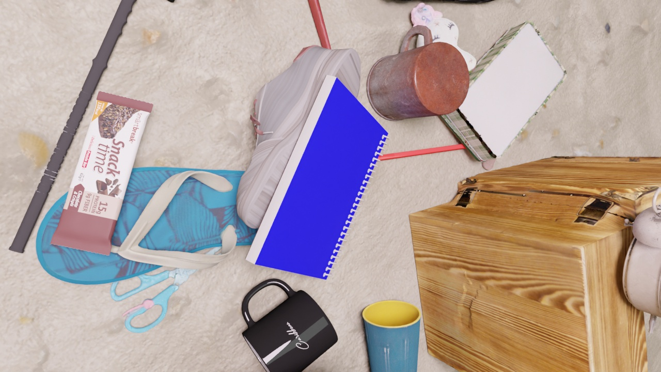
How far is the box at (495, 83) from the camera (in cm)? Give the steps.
Opposite edges: (544, 41), (460, 142)
Actual size across the view ≈ 19.6 cm
Size in pixels = √((544 − 460)² + (142 − 41)²) = 131 px
Focal length ≈ 470 px
Distance = focal length × actual size ÷ size in pixels = 470 × 19.6 ÷ 131 = 70.3 cm
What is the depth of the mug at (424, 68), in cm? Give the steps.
Opposite edges: (367, 78), (469, 77)
Actual size across the view ≈ 13.2 cm
Size in pixels = √((469 − 367)² + (78 − 77)²) = 102 px
Distance = focal length × actual size ÷ size in pixels = 470 × 13.2 ÷ 102 = 60.8 cm
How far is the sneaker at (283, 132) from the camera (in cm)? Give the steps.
Opposite edges: (356, 52), (237, 213)
Actual size across the view ≈ 23.0 cm
Size in pixels = √((356 − 237)² + (213 − 52)²) = 200 px
Distance = focal length × actual size ÷ size in pixels = 470 × 23.0 ÷ 200 = 54.0 cm
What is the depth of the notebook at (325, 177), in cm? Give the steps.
Opposite edges: (340, 80), (261, 266)
Actual size across the view ≈ 23.8 cm
Size in pixels = √((340 − 261)² + (266 − 80)²) = 202 px
Distance = focal length × actual size ÷ size in pixels = 470 × 23.8 ÷ 202 = 55.4 cm
